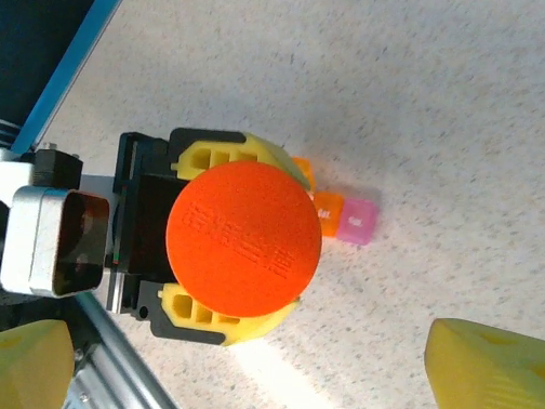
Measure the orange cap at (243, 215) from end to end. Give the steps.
Real span ≈ 4.9 cm
Opposite edges: (243, 161), (243, 316)
Span in the image = 316 - 161 = 155 px
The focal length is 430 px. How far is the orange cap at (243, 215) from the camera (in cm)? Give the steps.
Distance = focal length * real span / span in the image = 430 * 4.9 / 155 = 13.6 cm
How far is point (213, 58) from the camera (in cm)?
54.0
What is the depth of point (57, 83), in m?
0.719
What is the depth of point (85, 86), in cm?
66.4
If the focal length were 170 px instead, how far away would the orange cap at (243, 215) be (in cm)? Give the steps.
Distance = focal length * real span / span in the image = 170 * 4.9 / 155 = 5.4 cm
